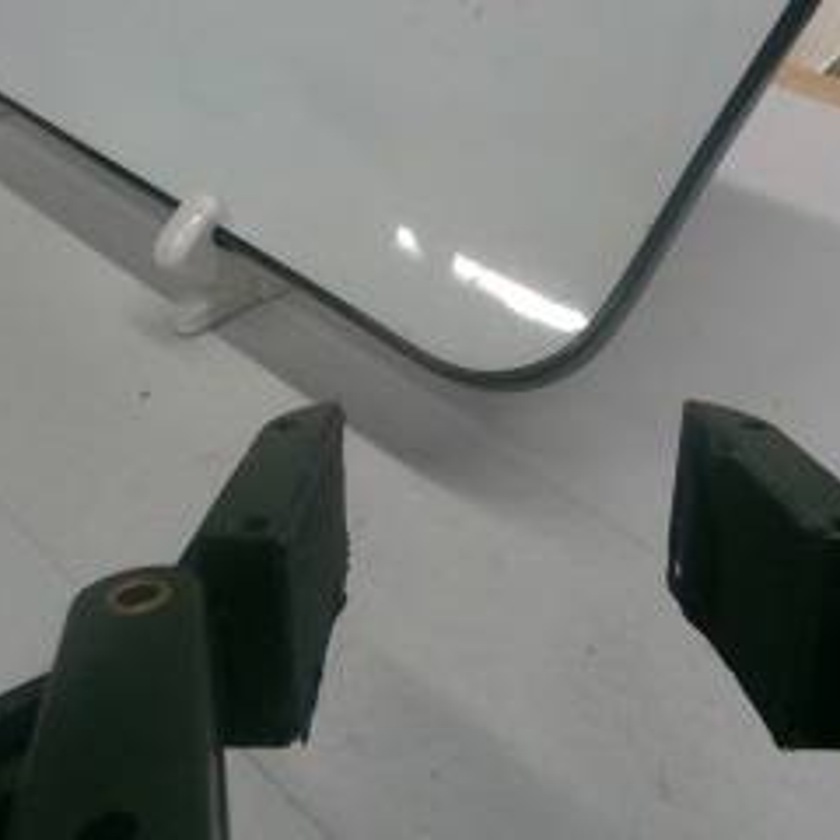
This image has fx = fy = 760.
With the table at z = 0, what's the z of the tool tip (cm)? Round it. I'd estimate 6 centimetres.
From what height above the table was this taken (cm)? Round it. It's 15 centimetres up.
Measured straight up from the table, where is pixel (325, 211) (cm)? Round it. It's 4 centimetres up.
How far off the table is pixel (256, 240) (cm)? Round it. Its height is 3 centimetres.
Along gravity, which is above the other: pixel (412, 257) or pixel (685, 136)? It's pixel (685, 136).
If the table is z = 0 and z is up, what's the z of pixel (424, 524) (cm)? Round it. It's 0 centimetres up.
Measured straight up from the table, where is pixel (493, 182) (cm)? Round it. It's 6 centimetres up.
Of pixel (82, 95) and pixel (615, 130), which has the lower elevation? Pixel (82, 95) is lower.
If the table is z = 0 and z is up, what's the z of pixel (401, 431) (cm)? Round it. Its height is 0 centimetres.
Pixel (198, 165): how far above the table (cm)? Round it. It's 4 centimetres up.
